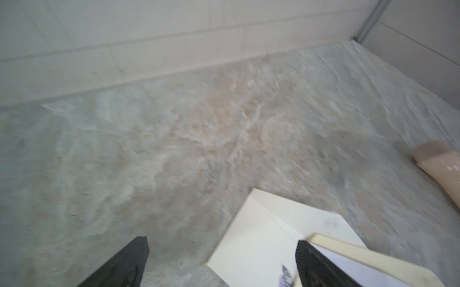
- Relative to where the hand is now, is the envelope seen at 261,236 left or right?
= right
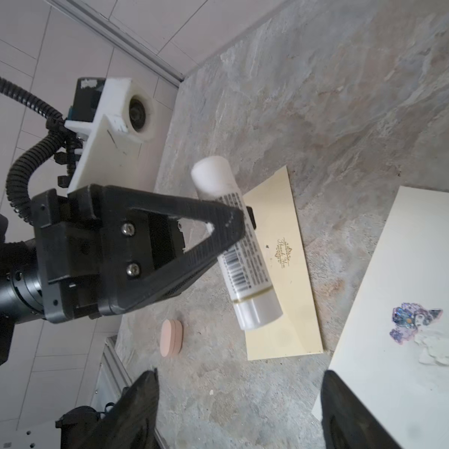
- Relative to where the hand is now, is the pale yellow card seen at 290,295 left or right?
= right
